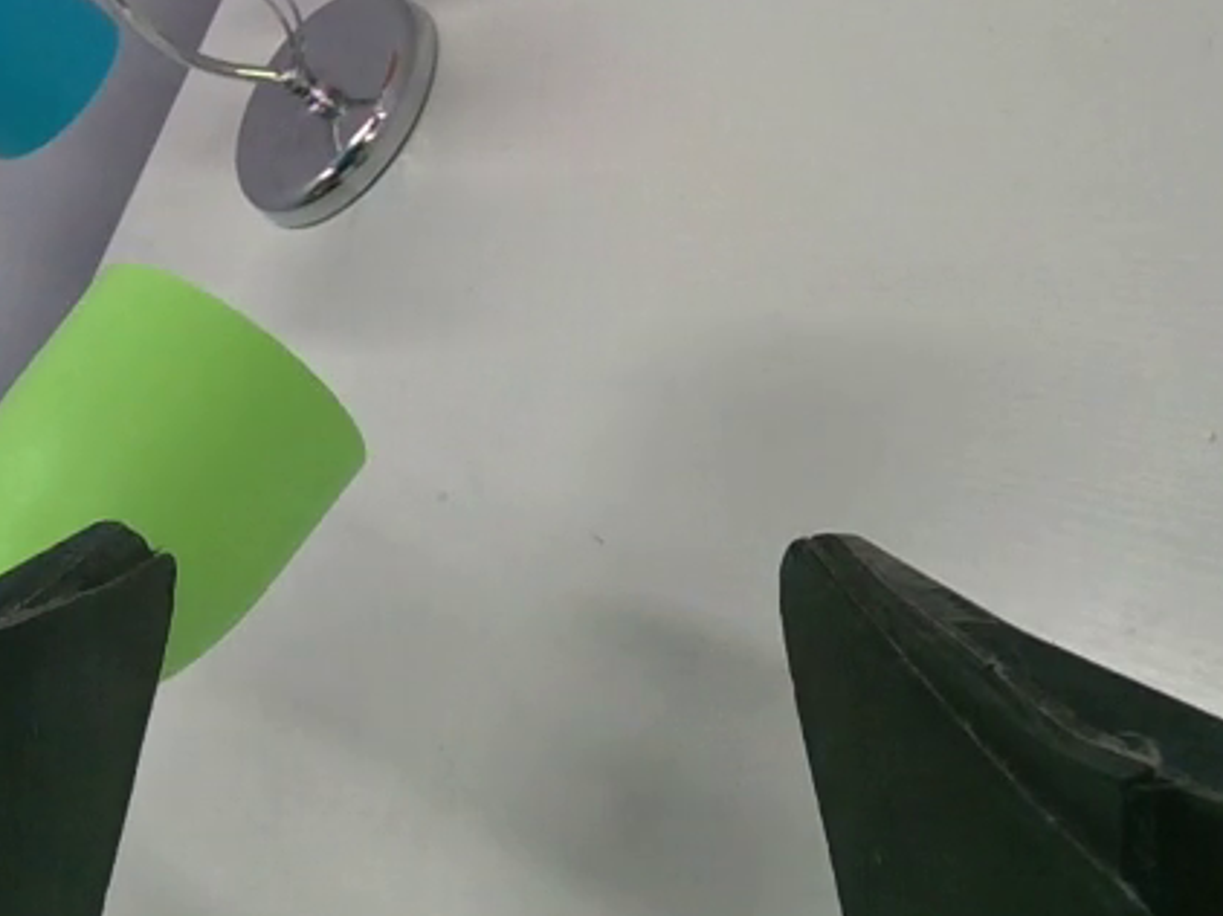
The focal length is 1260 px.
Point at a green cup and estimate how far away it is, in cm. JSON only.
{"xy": [163, 430], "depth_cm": 28.2}
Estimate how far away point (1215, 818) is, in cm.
6.3
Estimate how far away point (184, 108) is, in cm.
85.8
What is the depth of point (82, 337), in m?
0.29
